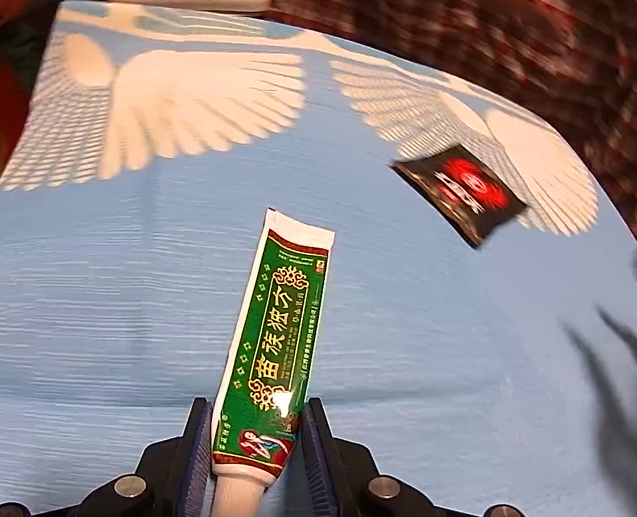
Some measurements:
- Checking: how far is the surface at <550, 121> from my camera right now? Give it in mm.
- Roughly 563 millimetres from the viewpoint.
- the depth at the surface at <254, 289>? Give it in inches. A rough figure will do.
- I'd estimate 6 inches.
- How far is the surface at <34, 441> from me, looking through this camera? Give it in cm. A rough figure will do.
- Roughly 10 centimetres from the viewpoint.
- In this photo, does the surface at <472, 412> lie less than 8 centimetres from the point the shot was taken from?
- no
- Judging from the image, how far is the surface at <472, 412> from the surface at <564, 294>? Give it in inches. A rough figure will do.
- My estimate is 5 inches.
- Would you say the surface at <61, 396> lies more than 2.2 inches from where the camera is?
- yes
